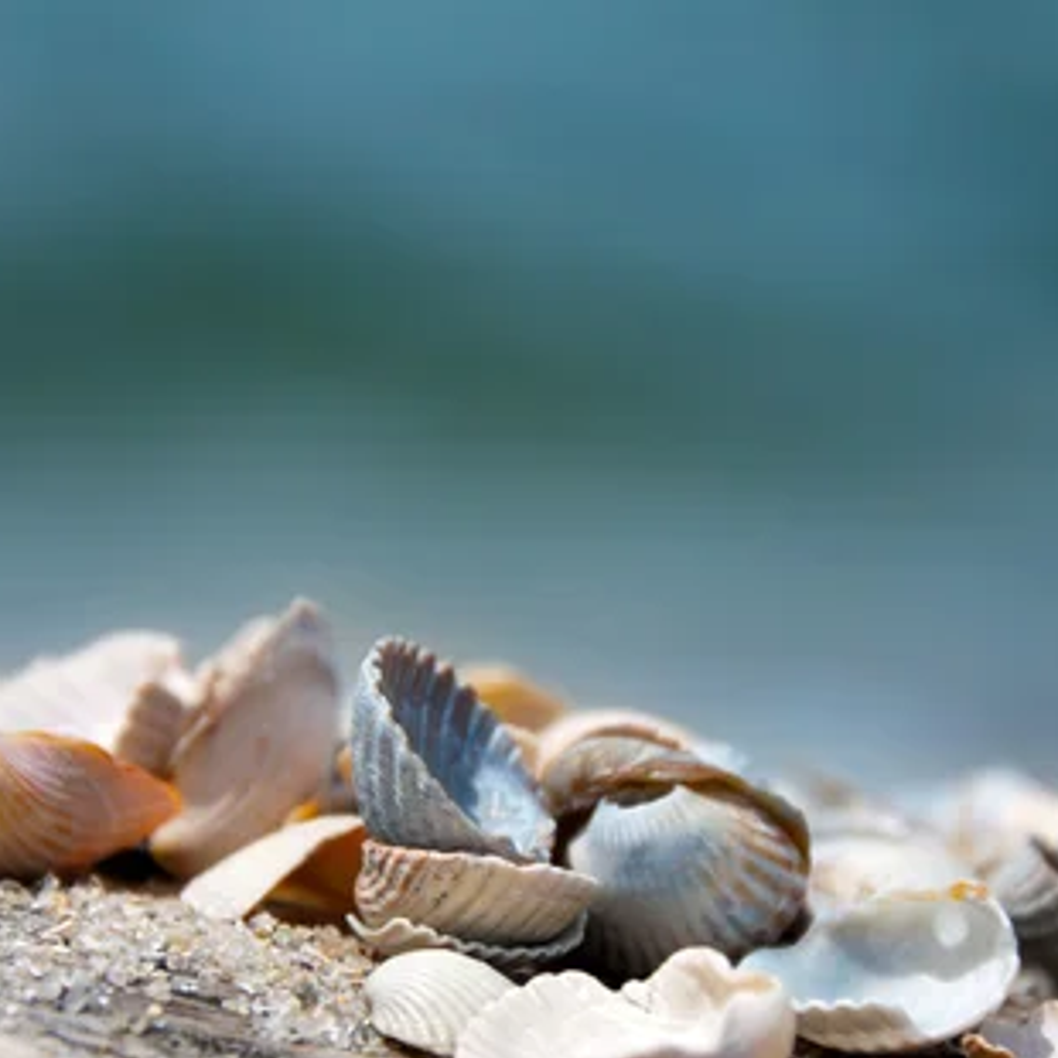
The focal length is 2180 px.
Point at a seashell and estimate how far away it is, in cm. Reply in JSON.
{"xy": [629, 1056], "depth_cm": 16.0}
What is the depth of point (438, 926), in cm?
19.5
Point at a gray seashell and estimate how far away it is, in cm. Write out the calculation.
Pixel: (687, 878)
Edge pixels: (592, 899), (810, 861)
Apparent size = √((810 − 592)² + (899 − 861)²) = 221 px
Real size ≈ 2.1 cm
Distance from the camera = focal length × real size ÷ apparent size = 2180 × 2.1 ÷ 221 = 20.7 cm
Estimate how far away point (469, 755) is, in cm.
21.6
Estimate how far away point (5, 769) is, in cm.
21.0
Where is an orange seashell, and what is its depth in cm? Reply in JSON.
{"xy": [15, 800], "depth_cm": 21.1}
